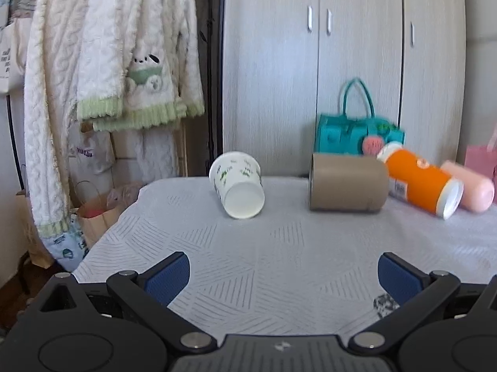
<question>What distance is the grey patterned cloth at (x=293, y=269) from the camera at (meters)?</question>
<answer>0.270 m</answer>
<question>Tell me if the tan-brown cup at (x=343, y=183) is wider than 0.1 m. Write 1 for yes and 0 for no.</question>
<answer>0</answer>
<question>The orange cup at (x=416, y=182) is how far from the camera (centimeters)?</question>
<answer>39.9 cm</answer>
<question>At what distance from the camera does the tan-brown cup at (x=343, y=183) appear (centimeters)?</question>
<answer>36.8 cm</answer>
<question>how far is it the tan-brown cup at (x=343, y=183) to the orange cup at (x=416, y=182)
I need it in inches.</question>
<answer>4.8 in</answer>
